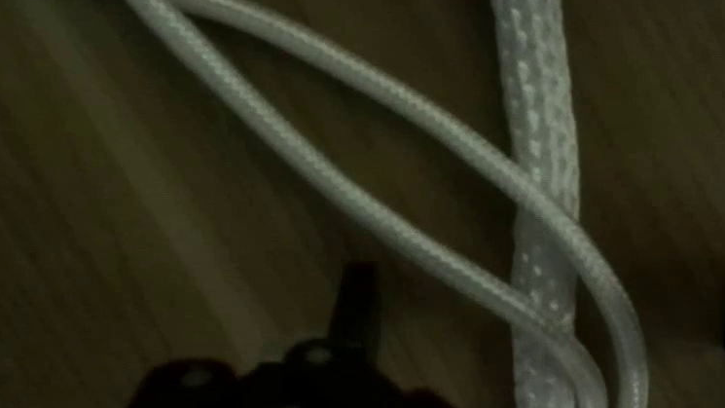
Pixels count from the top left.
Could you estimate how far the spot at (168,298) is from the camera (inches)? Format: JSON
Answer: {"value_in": 7.2}
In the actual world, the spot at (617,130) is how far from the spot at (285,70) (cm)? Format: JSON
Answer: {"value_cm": 7.4}
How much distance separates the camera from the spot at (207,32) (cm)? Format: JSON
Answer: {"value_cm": 16.2}
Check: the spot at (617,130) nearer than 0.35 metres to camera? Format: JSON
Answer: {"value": true}
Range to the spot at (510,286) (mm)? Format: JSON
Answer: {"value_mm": 160}
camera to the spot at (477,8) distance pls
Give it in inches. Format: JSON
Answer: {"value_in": 5.9}
